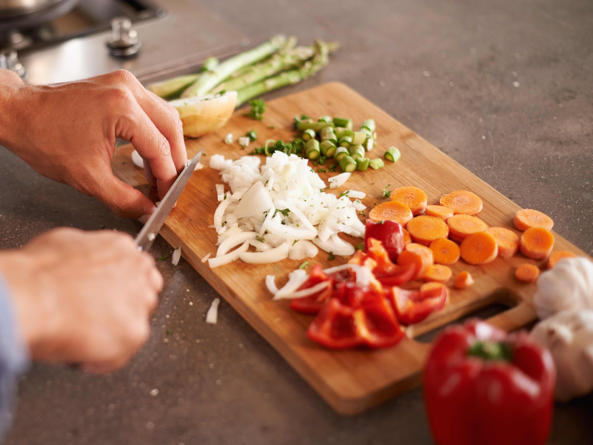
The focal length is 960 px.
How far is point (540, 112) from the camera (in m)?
0.91
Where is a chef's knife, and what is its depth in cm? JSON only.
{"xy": [165, 206], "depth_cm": 74.0}
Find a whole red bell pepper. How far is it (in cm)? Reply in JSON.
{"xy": [489, 396], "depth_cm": 56.1}
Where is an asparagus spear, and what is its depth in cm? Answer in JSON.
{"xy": [232, 67], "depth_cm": 95.0}
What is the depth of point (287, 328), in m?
0.67
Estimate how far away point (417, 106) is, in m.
0.92
